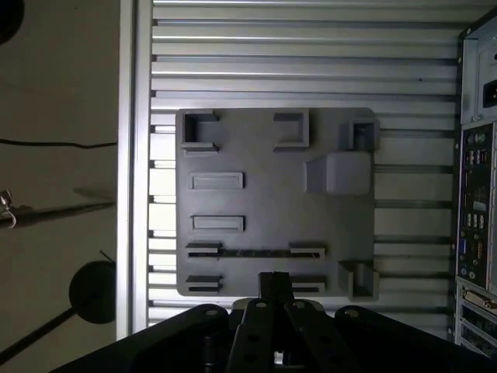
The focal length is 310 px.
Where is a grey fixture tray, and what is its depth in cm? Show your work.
Pixel: (275, 184)
Opposite edges: (177, 204), (373, 204)
Size in pixels = 373 - 177 = 196 px
Actual size: about 21.4 cm
Depth = focal length * actual size / size in pixels = 310 * 21.4 / 196 = 33.8 cm
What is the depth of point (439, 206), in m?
0.337
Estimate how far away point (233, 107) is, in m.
0.339
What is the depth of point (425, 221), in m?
0.337
